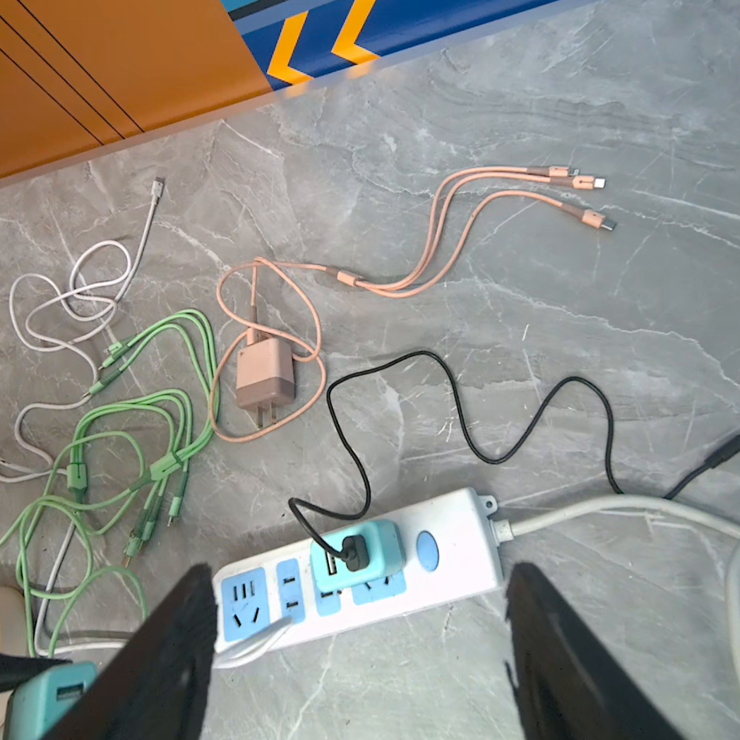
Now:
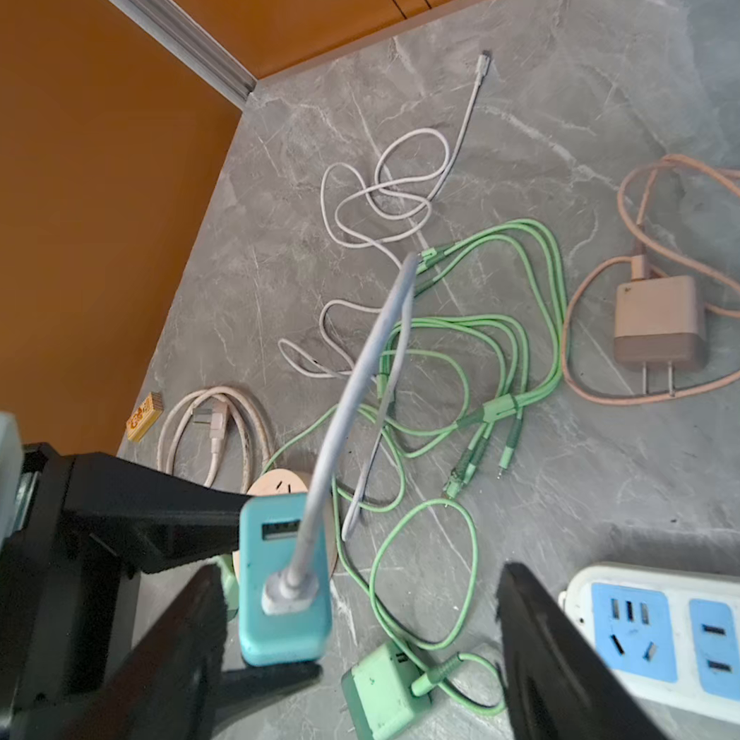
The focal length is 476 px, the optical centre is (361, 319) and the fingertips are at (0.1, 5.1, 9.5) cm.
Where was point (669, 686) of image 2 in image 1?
[266, 635]
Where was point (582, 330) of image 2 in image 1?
[227, 389]
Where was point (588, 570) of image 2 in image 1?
[220, 572]
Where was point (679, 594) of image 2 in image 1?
[270, 563]
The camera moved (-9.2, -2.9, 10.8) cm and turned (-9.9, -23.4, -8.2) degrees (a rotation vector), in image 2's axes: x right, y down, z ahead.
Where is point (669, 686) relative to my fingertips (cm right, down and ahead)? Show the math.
In image 1: (266, 635)
Lens distortion: small
With the camera's turn undone = (266, 635) rotated by (9.9, 23.4, 8.2) degrees = (428, 523)
Parallax in x = 428 - 669 = -241 px
Pixels from centre = 428 - 361 = 67 px
Depth = (focal length · move right - pixels from centre · move ahead) / parallax = (476 · (-9.2) - 67 · 10.8) / (-241) = (-4379.2 - 723.6) / (-241) = -5102.8 / (-241) = 21.2 cm
Right of the camera ≈ 13.8 cm
Down from the camera ≈ 15.3 cm
Offset = (right, down, depth) - fingertips = (13.8, 15.3, 21.2) - (0.1, 5.1, 9.5) = (13.7, 10.2, 11.7) cm
Is that point where the fingertips would close? no
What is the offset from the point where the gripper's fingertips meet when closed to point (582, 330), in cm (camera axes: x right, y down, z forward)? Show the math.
In image 1: (227, 389)
Lens distortion: small
With the camera's turn undone = (227, 389) rotated by (9.9, 23.4, 8.2) degrees = (423, 299)
Parallax in x = 423 - 582 = -159 px
Pixels from centre = 423 - 361 = 62 px
Depth = (focal length · move right - pixels from centre · move ahead) / parallax = (476 · (-9.2) - 62 · 10.8) / (-159) = (-4379.2 - 669.6) / (-159) = -5048.8 / (-159) = 31.8 cm
Right of the camera = (x - centre x) · depth / focal length = (582 - 361) · 31.8 / 476 = 14.8 cm
Down from the camera = (y - centre y) · depth / focal length = (330 - 319) · 31.8 / 476 = 0.7 cm
Offset = (right, down, depth) - fingertips = (14.8, 0.7, 31.8) - (0.1, 5.1, 9.5) = (14.7, -4.4, 22.3) cm
Is that point where the fingertips would close? no
